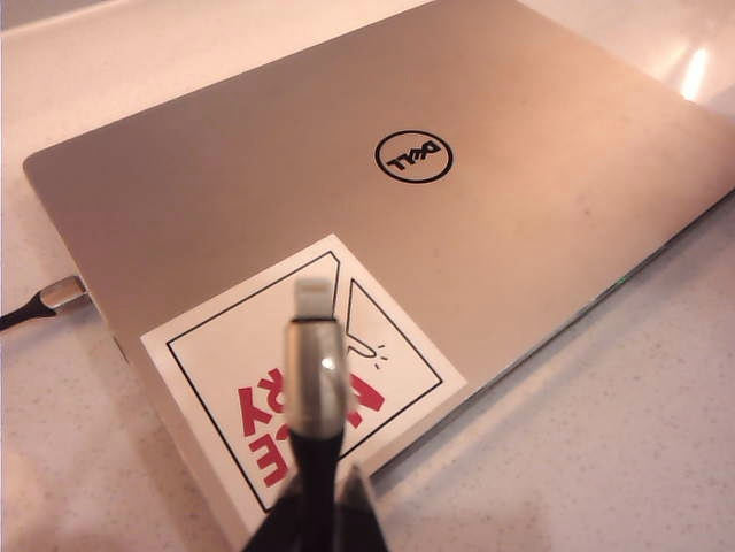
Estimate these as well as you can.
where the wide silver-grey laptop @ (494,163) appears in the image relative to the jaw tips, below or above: above
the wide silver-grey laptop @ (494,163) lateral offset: right by 0.067 meters
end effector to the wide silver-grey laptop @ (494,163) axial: 0.198 meters
